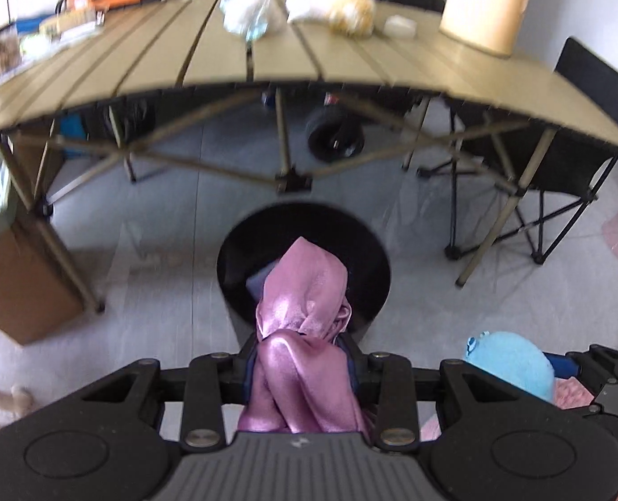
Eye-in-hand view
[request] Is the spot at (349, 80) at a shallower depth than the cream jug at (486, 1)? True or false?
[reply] true
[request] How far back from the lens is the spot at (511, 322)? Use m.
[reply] 0.692 m.
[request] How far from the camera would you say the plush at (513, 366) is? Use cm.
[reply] That's 19.3 cm.
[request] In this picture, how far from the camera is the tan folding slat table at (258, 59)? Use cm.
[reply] Looks like 27.1 cm.
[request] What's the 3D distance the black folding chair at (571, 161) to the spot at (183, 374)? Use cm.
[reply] Roughly 90.5 cm.
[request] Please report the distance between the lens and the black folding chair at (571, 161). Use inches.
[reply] Maybe 24.2 in.
